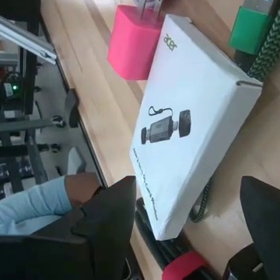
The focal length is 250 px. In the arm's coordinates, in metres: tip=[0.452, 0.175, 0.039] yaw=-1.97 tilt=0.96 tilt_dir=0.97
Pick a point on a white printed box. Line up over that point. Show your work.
White printed box: pixel (187, 124)
Spot straight below the gripper: (255, 166)
Offset right in the picture: about -0.020 m
Offset up in the picture: about 0.023 m
Picture right, in the arm's axes = (cos(yaw), sin(yaw)) = (cos(-1.97), sin(-1.97)) = (-0.389, -0.921)
Picture up, in the arm's axes = (-sin(yaw), cos(yaw)) = (0.921, -0.389)
Move = offset right * picture right + offset up * picture up = -0.020 * (-0.389, -0.921) + 0.023 * (0.921, -0.389) = (0.029, 0.009) m
New position = tip + move = (0.452, 0.175) + (0.029, 0.009) = (0.481, 0.184) m
Distance to move = sqrt(0.029^2 + 0.009^2) = 0.030 m
Lined up already (within 0.02 m)? 0.030 >= 0.02, so no
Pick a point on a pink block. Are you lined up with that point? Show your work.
Pink block: pixel (131, 40)
Spot straight below the gripper: (255, 166)
Offset right in the picture: about -0.070 m
Offset up in the picture: about 0.071 m
Picture right, in the arm's axes = (cos(yaw), sin(yaw)) = (cos(-1.97), sin(-1.97)) = (-0.389, -0.921)
Picture up, in the arm's axes = (-sin(yaw), cos(yaw)) = (0.921, -0.389)
Move = offset right * picture right + offset up * picture up = -0.070 * (-0.389, -0.921) + 0.071 * (0.921, -0.389) = (0.093, 0.037) m
New position = tip + move = (0.452, 0.175) + (0.093, 0.037) = (0.545, 0.212) m
Distance to move = sqrt(0.093^2 + 0.037^2) = 0.100 m
Lined up (within 0.02 m)? 0.100 >= 0.02, so no
